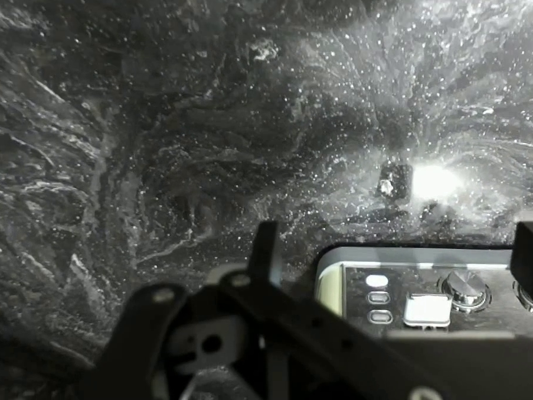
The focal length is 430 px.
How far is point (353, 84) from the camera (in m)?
0.292
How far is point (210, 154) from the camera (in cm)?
32.2
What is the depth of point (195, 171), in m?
0.330
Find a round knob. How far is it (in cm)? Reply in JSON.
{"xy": [464, 285], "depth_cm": 32.8}
